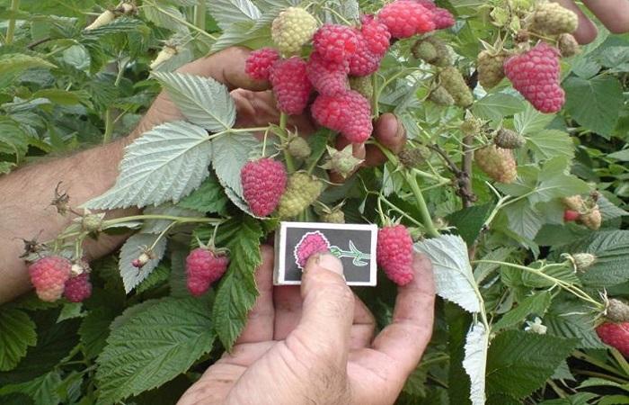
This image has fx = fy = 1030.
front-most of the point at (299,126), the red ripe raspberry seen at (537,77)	red ripe raspberry seen at (537,77)
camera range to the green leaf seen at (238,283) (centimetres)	57
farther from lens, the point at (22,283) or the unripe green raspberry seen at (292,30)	point at (22,283)
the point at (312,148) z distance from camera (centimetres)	58
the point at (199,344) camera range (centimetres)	58
